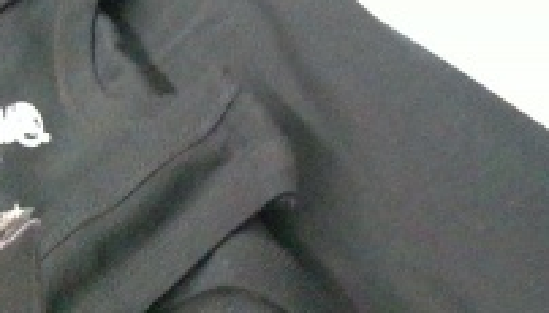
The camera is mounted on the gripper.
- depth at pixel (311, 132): 8 in
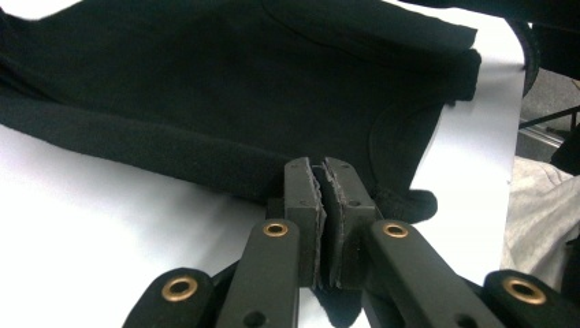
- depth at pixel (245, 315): 2 in
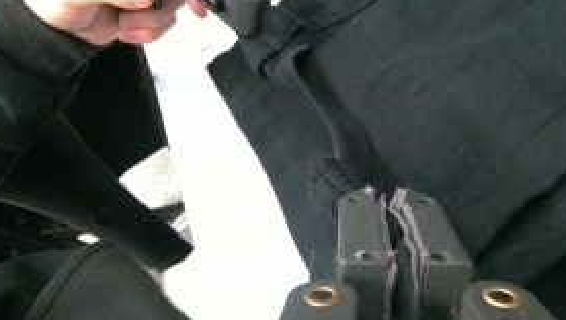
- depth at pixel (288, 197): 9 in
